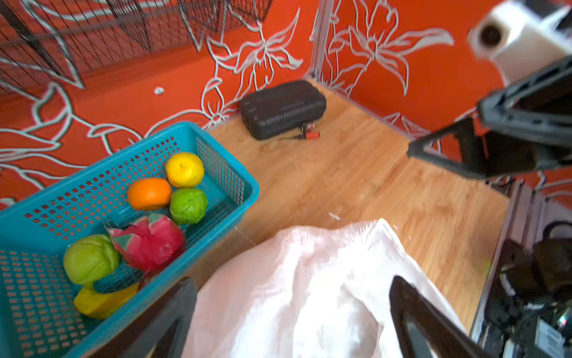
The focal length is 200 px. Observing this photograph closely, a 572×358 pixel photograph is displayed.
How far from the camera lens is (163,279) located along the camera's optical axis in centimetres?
27.2

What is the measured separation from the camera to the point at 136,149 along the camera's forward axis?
400 millimetres

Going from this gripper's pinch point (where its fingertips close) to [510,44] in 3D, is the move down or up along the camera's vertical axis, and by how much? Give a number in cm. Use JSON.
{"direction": "up", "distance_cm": 15.7}

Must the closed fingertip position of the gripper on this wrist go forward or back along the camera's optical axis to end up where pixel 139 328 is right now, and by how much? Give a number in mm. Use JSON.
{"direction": "back", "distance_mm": 30}

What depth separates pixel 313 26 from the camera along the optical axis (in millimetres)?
713

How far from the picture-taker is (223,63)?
54.6 centimetres

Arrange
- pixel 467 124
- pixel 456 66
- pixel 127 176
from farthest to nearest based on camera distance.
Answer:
pixel 456 66 → pixel 127 176 → pixel 467 124

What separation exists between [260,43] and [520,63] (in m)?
0.575

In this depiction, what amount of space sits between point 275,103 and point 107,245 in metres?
0.465

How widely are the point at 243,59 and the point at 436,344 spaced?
25.80 inches

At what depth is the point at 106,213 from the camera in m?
0.408

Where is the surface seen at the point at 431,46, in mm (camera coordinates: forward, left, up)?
(546, -384, 318)

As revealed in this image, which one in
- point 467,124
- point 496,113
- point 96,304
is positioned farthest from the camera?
point 96,304

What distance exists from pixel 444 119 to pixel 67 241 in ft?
3.151

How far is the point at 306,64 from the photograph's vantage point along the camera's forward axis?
0.800 m

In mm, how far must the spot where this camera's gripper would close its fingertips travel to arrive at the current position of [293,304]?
154

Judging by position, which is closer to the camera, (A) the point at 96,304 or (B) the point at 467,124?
(B) the point at 467,124

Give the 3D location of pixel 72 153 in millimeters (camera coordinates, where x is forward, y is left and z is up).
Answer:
(415, 452, 35)

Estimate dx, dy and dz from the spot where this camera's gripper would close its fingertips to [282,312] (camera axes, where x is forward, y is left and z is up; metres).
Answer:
(0.126, 0.008, -0.093)

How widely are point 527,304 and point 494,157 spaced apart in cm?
36.7

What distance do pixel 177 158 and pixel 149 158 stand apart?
6.1 cm

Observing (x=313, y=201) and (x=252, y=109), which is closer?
(x=313, y=201)

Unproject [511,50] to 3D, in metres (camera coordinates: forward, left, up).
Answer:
(0.178, -0.197, 0.101)

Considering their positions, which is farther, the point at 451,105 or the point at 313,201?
the point at 451,105

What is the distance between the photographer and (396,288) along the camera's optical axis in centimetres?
9.0

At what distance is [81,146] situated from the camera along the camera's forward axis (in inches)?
16.48

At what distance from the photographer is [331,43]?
2.448 ft
